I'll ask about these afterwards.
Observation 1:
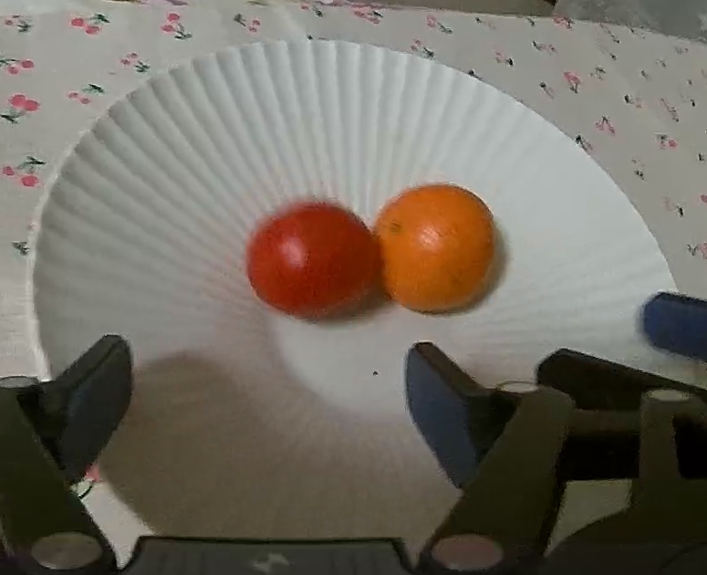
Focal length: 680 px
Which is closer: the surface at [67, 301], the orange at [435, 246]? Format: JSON {"estimate": "surface at [67, 301]"}
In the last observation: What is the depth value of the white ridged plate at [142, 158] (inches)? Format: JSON {"estimate_in": 8.1}
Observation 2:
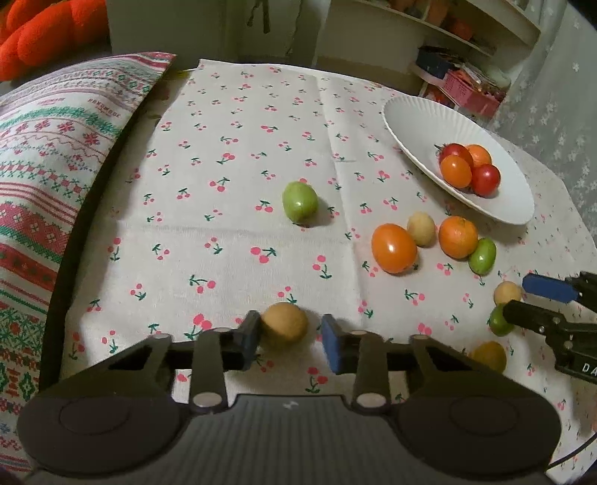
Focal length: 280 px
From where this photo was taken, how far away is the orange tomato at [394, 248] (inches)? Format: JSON {"estimate_in": 7.2}
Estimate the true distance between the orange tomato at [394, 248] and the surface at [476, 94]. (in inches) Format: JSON {"estimate_in": 47.2}
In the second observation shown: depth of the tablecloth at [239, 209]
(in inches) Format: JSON {"estimate_in": 8.2}
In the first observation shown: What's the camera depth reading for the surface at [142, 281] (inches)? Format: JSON {"estimate_in": 7.5}
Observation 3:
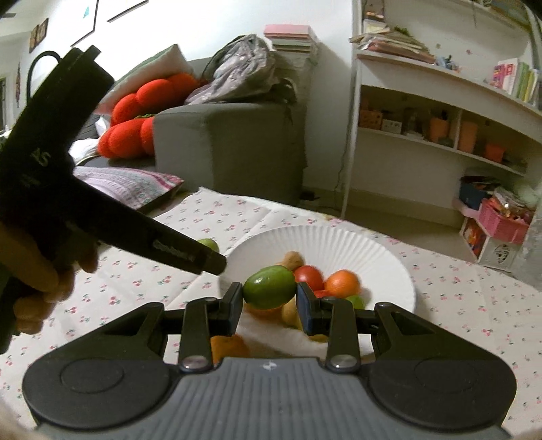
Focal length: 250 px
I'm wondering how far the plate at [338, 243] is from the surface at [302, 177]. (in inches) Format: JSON {"estimate_in": 37.9}
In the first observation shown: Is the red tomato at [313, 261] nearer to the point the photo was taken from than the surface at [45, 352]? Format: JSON {"estimate": false}
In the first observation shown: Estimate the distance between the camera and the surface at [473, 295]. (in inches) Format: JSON {"estimate_in": 9.0}
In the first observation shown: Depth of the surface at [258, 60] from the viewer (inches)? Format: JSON {"estimate_in": 9.4}
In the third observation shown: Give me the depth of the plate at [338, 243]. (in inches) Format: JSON {"estimate_in": 12.9}
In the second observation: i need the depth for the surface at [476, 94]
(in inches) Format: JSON {"estimate_in": 33.1}
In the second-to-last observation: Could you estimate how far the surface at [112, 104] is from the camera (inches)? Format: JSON {"estimate_in": 8.0}
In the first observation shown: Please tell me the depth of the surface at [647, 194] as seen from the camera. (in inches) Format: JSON {"estimate_in": 13.2}
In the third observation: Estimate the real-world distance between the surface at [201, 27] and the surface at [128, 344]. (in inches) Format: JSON {"estimate_in": 62.3}
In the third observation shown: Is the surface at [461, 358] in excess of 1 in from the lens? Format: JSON {"estimate": true}
